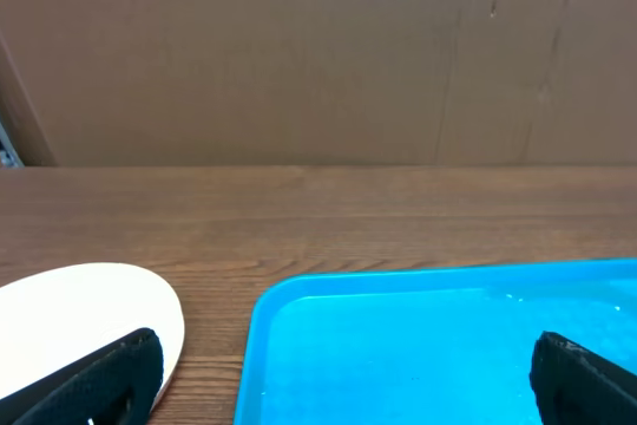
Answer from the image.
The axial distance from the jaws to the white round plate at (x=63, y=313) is 7 inches.
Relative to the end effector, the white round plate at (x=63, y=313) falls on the left.
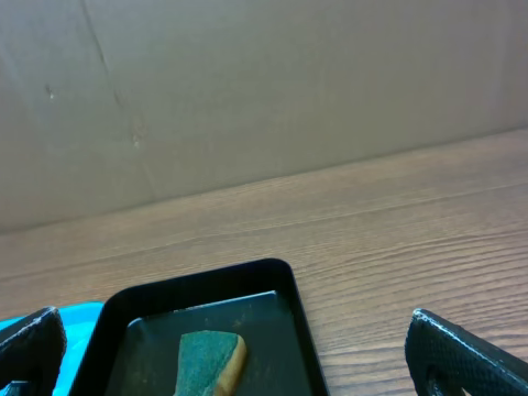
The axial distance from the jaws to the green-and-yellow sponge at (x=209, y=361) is 5 inches.
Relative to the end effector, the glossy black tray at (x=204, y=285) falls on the left.
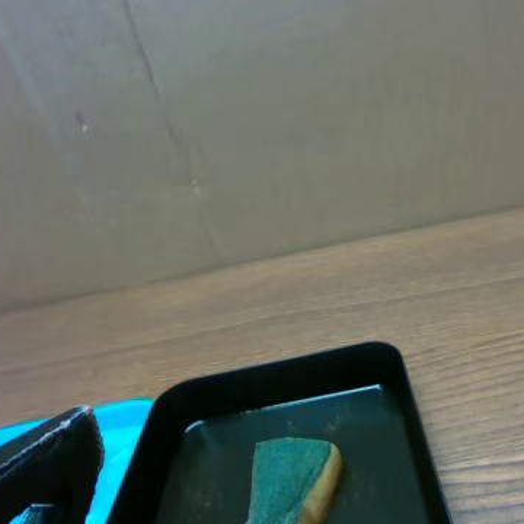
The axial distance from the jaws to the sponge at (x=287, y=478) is 5 inches.
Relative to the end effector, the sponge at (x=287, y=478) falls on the left.
